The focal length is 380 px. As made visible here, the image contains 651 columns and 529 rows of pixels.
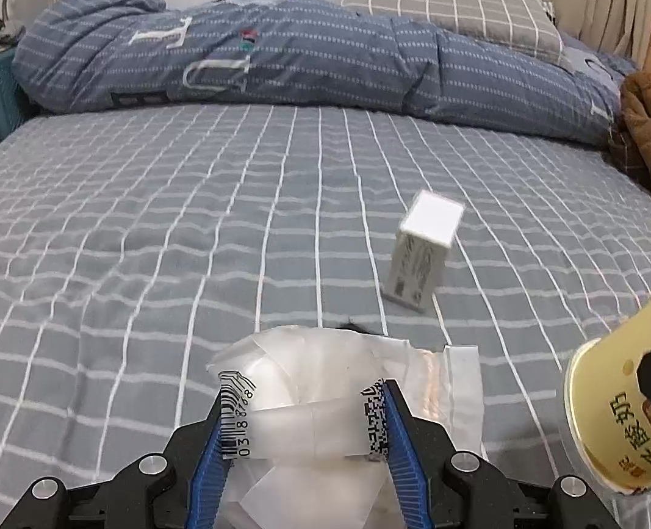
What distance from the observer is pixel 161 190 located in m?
0.432

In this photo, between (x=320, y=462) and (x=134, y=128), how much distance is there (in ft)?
2.464

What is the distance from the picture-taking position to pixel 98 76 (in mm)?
698

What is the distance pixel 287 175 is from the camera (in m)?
0.476

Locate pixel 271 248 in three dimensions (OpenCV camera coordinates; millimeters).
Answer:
(-49, -15, 345)

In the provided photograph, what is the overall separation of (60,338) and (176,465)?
9.37 inches

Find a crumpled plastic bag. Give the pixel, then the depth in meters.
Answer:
[329,490], 0.094 meters

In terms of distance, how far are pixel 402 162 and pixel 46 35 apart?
91.0 cm

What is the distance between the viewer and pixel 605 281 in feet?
1.164

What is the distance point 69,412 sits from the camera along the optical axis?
192 millimetres

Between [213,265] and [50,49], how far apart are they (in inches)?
33.80

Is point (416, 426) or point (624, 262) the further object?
point (624, 262)

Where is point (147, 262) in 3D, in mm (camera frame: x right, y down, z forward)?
(-161, -5, 314)

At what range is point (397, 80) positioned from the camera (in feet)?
2.302

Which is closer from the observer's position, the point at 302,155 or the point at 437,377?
the point at 437,377

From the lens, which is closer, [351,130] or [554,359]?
[554,359]

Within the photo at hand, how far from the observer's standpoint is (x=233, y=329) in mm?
265

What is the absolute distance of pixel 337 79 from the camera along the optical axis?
2.299 feet

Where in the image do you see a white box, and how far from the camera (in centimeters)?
[423, 252], 26.4 centimeters
